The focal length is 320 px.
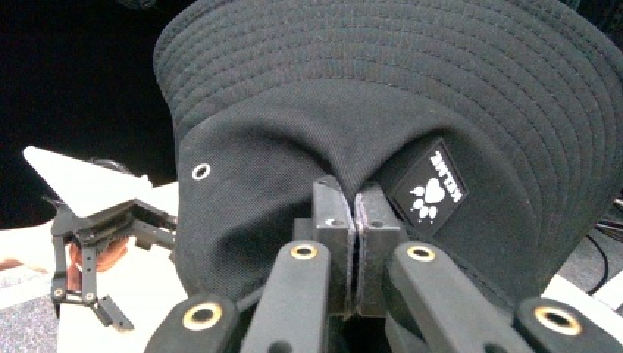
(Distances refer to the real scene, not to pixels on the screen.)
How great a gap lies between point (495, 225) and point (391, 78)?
6.8 cm

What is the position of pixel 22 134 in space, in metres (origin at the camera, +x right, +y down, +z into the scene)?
(-0.887, -0.128, 0.976)

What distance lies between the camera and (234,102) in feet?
0.423

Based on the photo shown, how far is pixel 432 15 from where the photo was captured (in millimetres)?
140

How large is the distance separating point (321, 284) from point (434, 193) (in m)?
0.063

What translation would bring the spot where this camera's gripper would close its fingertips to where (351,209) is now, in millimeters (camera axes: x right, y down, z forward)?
(3, 3, -19)

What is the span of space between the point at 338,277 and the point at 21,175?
1.345m

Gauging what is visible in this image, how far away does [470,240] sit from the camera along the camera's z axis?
0.115 m

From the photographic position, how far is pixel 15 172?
101.8 centimetres

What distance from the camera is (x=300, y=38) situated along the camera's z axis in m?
0.138

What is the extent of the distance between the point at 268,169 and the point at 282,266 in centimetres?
4.5

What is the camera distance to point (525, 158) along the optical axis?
0.424 feet

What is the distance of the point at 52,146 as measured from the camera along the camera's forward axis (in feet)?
3.395

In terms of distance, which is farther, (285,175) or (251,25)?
(251,25)

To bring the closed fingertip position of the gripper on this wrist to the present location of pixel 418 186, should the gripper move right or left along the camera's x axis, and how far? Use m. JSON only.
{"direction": "right", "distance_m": 0.026}

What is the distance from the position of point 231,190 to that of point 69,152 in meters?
1.252

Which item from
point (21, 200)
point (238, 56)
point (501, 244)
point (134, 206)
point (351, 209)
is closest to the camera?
point (351, 209)

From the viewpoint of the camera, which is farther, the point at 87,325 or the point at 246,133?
the point at 87,325

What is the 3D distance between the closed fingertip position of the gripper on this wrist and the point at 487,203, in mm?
56

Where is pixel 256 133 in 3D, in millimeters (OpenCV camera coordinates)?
(-19, -15, 111)

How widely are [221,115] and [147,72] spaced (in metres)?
1.126

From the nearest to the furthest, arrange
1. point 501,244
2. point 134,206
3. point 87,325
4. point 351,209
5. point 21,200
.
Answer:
point 351,209
point 501,244
point 134,206
point 87,325
point 21,200

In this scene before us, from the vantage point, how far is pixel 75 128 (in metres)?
1.044

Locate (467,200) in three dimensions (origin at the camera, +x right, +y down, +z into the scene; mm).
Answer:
(56, 9, 114)

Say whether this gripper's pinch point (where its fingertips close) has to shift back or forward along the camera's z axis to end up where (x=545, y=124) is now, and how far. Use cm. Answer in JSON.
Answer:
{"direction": "forward", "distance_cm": 2.3}

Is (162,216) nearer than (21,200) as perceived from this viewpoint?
Yes

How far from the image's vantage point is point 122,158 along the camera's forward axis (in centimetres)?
118.2
